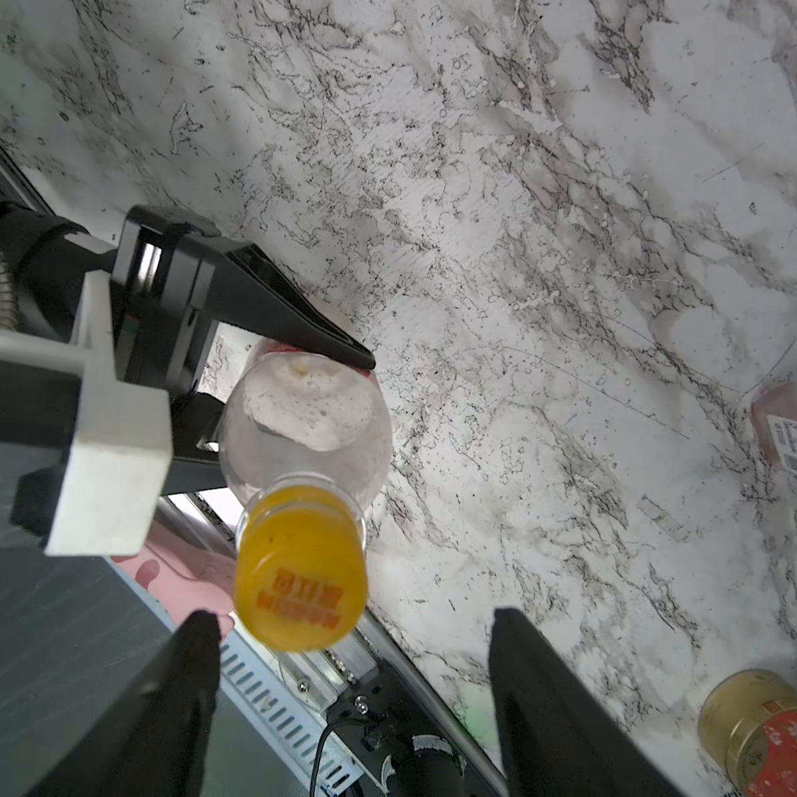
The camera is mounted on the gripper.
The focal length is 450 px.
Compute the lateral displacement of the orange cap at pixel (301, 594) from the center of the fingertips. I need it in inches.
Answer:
Measured sideways from the fingers, the position of the orange cap at pixel (301, 594) is 0.5 inches to the left.
